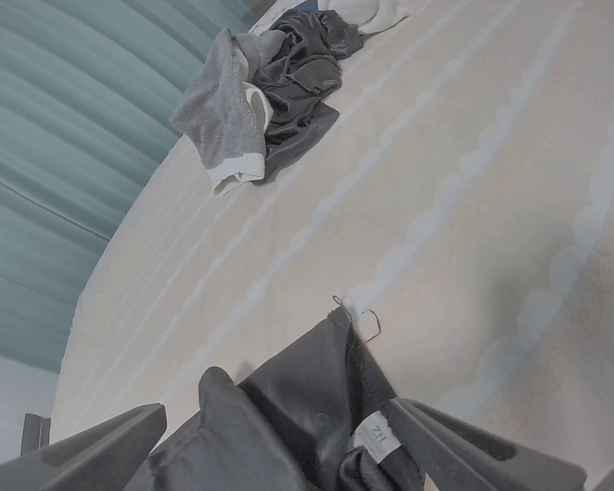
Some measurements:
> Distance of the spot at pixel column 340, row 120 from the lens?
Around 0.258 metres
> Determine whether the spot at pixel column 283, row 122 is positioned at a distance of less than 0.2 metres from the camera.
No
